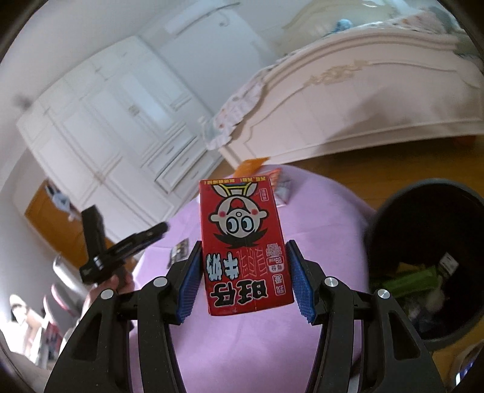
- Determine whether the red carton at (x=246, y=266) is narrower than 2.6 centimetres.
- no
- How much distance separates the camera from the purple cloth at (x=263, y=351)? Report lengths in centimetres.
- 13.5 centimetres
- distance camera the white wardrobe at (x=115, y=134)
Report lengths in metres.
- 1.728 metres
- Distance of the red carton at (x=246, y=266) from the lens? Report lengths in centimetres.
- 10.2 centimetres
